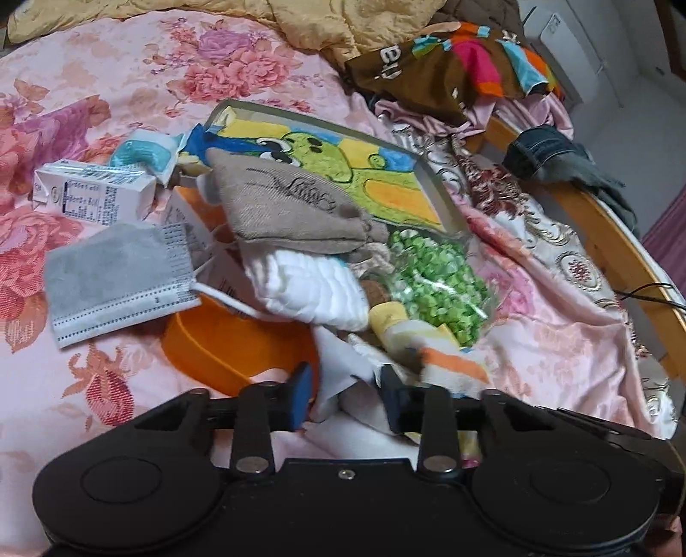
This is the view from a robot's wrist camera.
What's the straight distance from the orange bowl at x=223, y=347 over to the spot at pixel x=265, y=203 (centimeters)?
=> 7.9 cm
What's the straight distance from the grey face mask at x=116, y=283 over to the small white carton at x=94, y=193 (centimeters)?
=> 12.5 cm
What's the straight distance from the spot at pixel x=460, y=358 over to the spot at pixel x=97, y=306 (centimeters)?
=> 20.6 cm
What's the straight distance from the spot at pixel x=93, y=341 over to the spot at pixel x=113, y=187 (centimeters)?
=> 13.2 cm
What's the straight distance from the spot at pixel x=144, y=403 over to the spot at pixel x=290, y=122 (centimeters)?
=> 47.1 cm
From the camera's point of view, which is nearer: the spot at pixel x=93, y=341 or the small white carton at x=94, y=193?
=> The spot at pixel x=93, y=341
